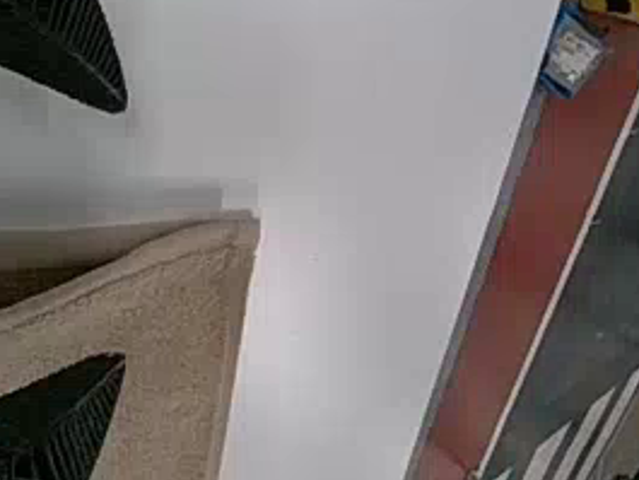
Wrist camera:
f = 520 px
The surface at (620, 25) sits 212 centimetres from the camera.
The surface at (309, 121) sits 27 centimetres from the camera.
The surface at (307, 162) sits 28 centimetres from the camera.
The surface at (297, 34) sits 25 centimetres from the camera.
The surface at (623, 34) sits 216 centimetres from the camera.
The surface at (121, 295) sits 23 centimetres from the camera.
